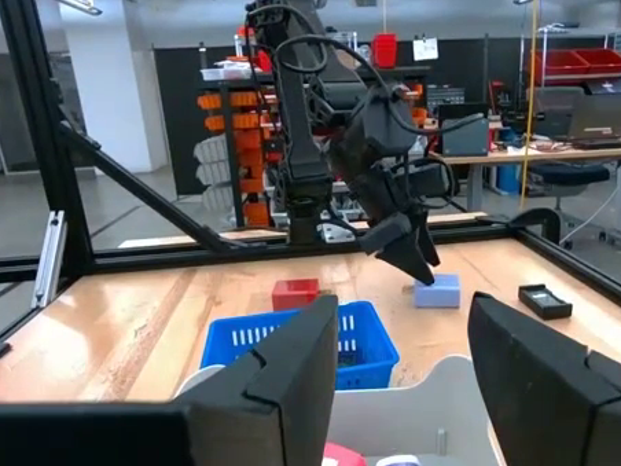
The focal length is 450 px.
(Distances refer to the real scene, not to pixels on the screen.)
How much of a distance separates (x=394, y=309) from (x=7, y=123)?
548.7 centimetres

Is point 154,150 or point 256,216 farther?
point 154,150

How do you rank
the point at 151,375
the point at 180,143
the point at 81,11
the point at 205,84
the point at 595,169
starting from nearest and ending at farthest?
the point at 151,375 → the point at 205,84 → the point at 595,169 → the point at 180,143 → the point at 81,11

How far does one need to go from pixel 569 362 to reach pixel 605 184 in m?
3.682

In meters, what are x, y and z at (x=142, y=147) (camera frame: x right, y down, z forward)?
(-1.771, -0.905, 4.929)

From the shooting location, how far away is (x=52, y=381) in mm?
448

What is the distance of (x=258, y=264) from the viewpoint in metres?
0.712

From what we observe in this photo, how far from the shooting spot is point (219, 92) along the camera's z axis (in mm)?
2537

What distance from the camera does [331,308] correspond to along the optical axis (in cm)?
9.4

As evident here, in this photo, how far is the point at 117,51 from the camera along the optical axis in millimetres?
4695

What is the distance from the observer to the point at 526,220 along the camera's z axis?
721mm

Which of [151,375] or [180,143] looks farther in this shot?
[180,143]

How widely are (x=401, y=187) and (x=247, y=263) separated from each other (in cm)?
29.8

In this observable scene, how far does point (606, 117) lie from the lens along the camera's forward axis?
245.6cm

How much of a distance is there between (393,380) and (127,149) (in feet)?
16.669

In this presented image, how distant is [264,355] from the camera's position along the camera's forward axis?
7.3 centimetres

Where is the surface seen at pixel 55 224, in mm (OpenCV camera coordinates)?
(-368, -12, 684)

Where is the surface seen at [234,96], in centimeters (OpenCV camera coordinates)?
(-41.0, -74.6, 249.2)

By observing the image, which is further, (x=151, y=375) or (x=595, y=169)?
(x=595, y=169)

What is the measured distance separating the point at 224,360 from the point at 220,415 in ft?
1.272

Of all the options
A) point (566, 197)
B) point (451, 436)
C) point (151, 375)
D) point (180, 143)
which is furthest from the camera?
point (180, 143)

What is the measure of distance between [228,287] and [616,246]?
120.66 inches

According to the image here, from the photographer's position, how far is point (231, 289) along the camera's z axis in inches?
24.67
